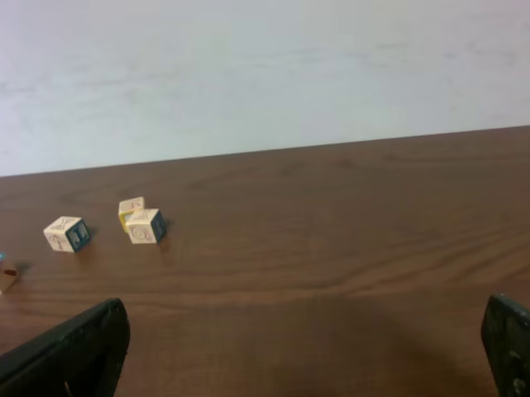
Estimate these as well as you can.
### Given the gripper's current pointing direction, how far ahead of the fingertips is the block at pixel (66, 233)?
Estimated 10.7 inches.

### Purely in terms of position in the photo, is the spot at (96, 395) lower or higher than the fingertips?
The spot at (96, 395) is lower in the photo.

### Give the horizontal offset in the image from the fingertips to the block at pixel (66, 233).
I'd say 10.3 inches to the left.

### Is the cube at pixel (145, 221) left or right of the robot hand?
Should be left.

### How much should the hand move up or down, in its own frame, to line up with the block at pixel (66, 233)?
Move the gripper 5.2 inches down.

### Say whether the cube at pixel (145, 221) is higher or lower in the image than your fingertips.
In the image, the cube at pixel (145, 221) appears higher than the fingertips.

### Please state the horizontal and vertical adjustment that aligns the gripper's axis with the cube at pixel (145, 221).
Go 6.8 inches to the left and 4.7 inches down.

